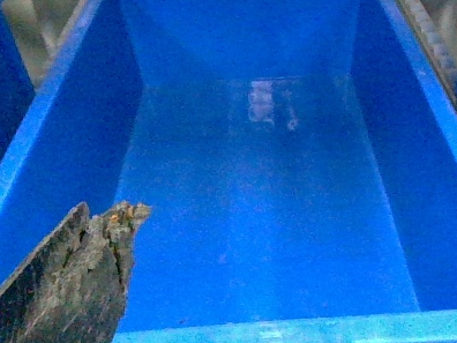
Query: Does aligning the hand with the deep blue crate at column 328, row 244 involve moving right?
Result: Yes.
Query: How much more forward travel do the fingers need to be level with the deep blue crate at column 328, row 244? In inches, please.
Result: Still 11.1in.
